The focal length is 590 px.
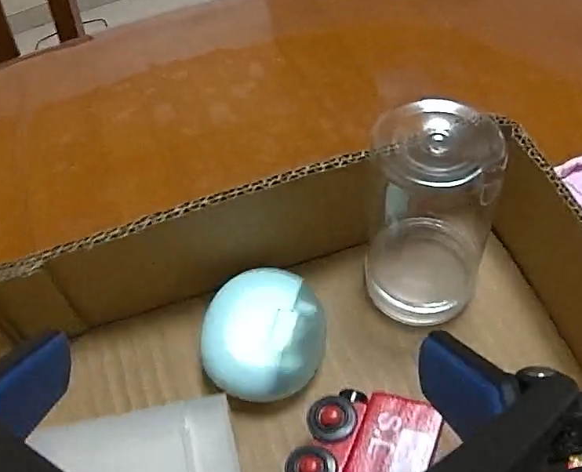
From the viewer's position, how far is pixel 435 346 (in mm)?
132

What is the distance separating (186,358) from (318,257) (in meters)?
0.079

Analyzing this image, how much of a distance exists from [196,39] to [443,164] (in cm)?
28.1

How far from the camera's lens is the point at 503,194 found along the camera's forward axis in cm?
26.4

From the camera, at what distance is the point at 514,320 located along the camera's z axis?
0.833ft

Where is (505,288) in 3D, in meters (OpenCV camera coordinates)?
(0.102, 0.026, 0.264)

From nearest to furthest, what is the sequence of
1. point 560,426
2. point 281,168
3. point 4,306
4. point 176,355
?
point 560,426, point 4,306, point 176,355, point 281,168

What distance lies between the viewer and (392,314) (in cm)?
25.7

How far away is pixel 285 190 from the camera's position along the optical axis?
0.238 meters

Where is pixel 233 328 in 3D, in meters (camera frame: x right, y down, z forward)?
(-0.022, 0.037, 0.227)

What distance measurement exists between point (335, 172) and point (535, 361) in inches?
4.83

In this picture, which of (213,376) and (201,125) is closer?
(213,376)

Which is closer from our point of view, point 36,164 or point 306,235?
point 306,235

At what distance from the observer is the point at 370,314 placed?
26.4cm

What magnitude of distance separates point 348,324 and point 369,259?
33 millimetres

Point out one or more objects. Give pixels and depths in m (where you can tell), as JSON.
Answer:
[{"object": "cardboard box", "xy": [174, 214], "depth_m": 0.227}, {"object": "pale blue ball", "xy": [264, 345], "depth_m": 0.224}, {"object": "upright clear jar", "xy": [433, 222]}]

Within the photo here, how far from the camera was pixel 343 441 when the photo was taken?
0.199 metres

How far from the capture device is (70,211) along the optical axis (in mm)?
322
